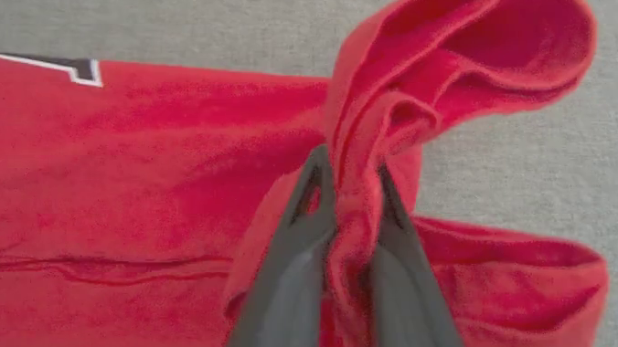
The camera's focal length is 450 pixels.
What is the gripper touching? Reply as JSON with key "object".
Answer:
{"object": "red cloth"}
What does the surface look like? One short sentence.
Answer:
It is a plain grey surface with a fine texture.
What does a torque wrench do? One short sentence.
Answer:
It tightens a bolt or nut to a set torque.
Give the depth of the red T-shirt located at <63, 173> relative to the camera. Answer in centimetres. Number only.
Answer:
17
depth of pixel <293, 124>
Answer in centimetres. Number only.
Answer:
17
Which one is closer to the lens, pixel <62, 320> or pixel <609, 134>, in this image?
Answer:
pixel <62, 320>
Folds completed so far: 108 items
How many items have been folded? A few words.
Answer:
108 items
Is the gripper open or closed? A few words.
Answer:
Mostly closed
